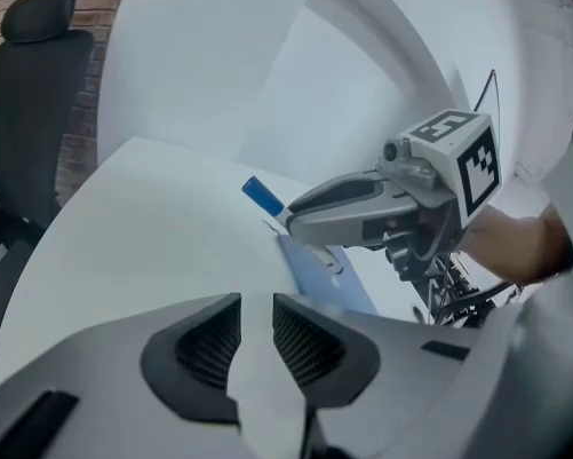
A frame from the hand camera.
What's the camera's distance to the spot at (259, 361) in m? Format: JSON -> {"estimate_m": 0.16}
Find how much deeper the spot at (240, 177) is than the spot at (151, 223) in this image. (Unit: m) Format: JSON -> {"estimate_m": 0.21}
Which one is less deep in the scene, the spot at (332, 159) or the spot at (209, 117)? Format: JSON -> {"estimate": "spot at (209, 117)"}
So how much further back is the spot at (265, 237) than the spot at (366, 229), then in m? Format: JSON -> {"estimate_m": 0.18}
